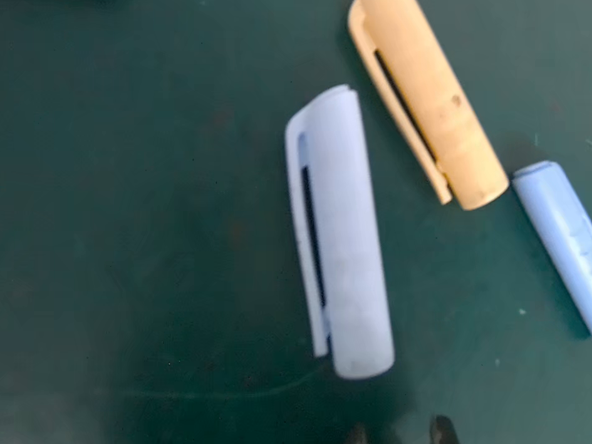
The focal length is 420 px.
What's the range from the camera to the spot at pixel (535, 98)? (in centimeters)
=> 11.4 cm
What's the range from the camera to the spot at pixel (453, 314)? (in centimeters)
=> 10.7 cm
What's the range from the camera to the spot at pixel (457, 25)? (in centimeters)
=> 11.0 cm
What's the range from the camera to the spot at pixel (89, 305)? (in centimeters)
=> 9.2 cm
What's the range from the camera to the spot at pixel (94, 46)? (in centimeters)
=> 9.3 cm
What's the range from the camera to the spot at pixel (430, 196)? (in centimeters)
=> 10.7 cm
